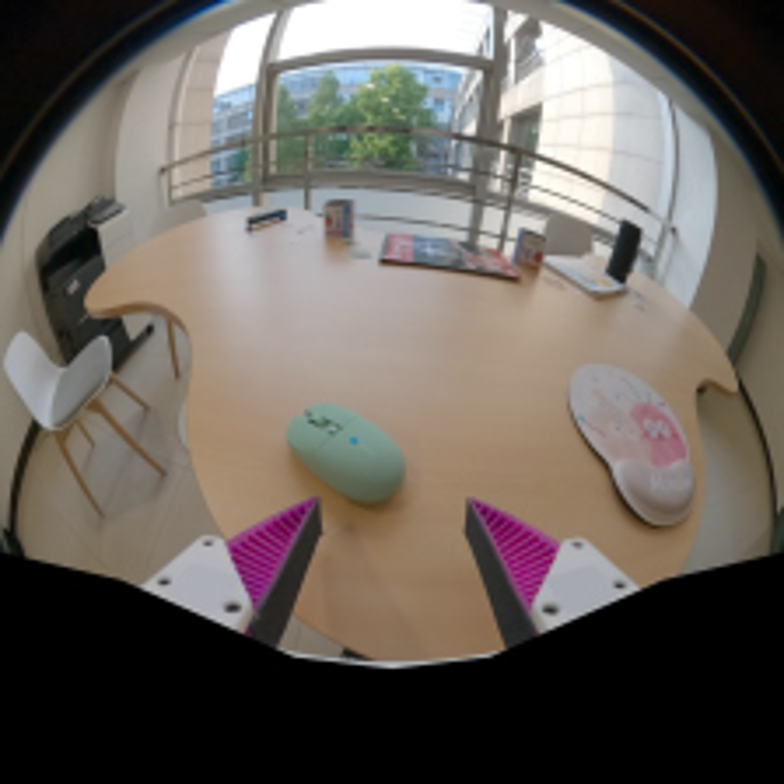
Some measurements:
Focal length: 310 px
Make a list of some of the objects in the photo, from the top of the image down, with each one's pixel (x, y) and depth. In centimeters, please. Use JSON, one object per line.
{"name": "white chair", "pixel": [187, 211], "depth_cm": 118.0}
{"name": "white chair", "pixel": [565, 236], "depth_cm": 126.4}
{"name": "magazine", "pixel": [411, 250], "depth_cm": 58.5}
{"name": "green computer mouse", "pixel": [355, 456], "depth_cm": 20.7}

